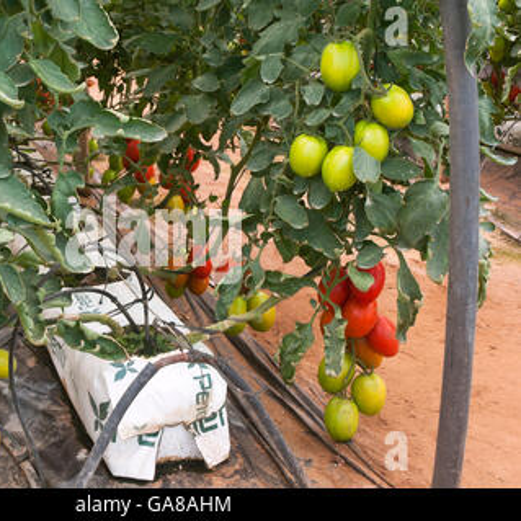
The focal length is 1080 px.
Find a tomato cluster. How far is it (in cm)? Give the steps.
Pixel: (358, 351)
Edge pixels: (348, 440), (358, 268)
Size in pixels = sqrt((358 - 348)^2 + (440 - 268)^2) = 172 px
Real size ≈ 23.6 cm
Depth = focal length * real size / size in pixels = 1080 * 23.6 / 172 = 148.2 cm
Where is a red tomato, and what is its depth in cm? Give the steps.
Pixel: (384, 337)
Edge pixels: (379, 317), (387, 355)
Size in pixels = sqrt((387 - 379)^2 + (355 - 317)^2) = 39 px
Real size ≈ 5.2 cm
Depth = focal length * real size / size in pixels = 1080 * 5.2 / 39 = 144.0 cm
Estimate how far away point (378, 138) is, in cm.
118.9
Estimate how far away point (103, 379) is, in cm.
153.2
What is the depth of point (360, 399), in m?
1.561
